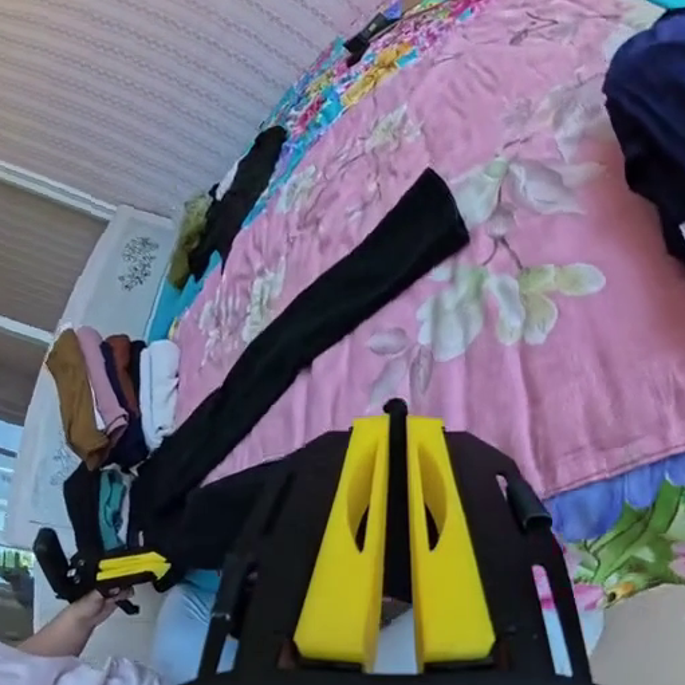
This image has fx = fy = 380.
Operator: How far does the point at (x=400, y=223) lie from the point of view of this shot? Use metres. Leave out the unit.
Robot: 0.36
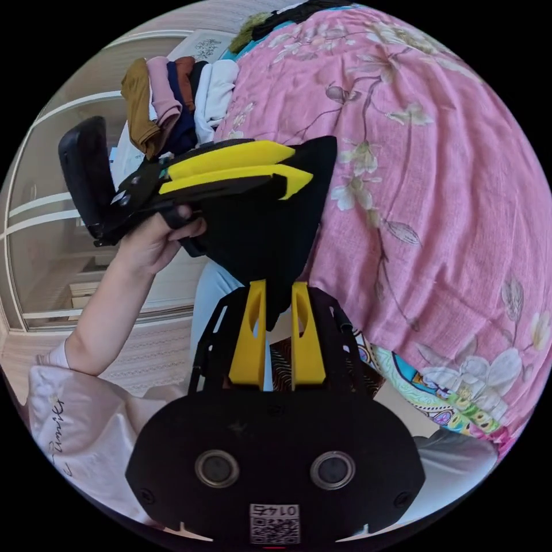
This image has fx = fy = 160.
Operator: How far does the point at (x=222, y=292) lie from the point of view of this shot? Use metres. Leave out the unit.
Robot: 0.32
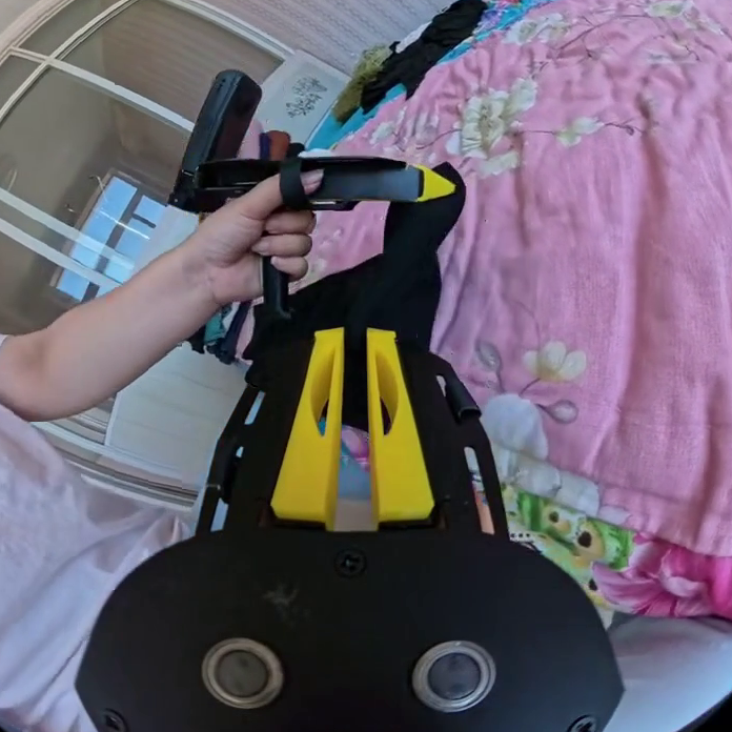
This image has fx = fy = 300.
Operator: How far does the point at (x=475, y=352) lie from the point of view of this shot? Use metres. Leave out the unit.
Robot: 0.20
